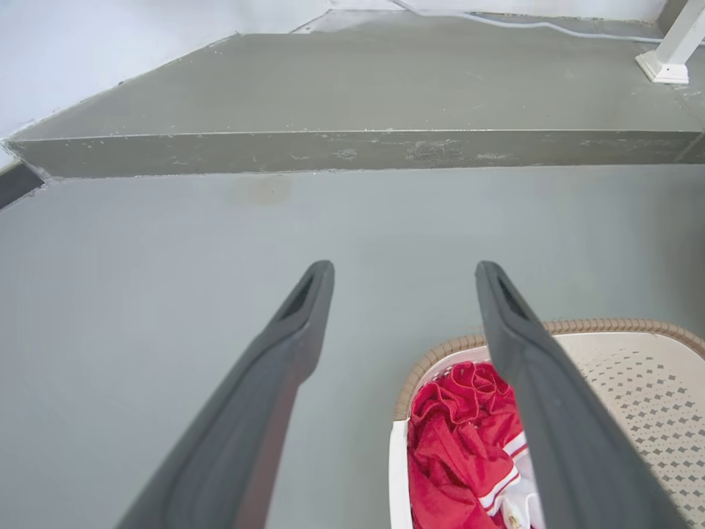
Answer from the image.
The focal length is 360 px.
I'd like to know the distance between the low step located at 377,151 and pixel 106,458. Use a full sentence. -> Taking depth into account, the low step located at 377,151 and pixel 106,458 are 47.6 cm apart.
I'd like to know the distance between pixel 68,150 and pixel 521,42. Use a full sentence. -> Taking depth into account, pixel 68,150 and pixel 521,42 are 72.4 cm apart.
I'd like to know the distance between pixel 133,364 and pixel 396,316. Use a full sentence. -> Taking depth into account, pixel 133,364 and pixel 396,316 are 30.2 cm apart.
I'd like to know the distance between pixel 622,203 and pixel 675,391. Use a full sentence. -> Taking depth into account, pixel 622,203 and pixel 675,391 are 31.9 cm apart.
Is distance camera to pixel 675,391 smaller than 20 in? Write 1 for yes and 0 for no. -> 1
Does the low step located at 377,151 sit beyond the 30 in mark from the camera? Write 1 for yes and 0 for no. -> 0
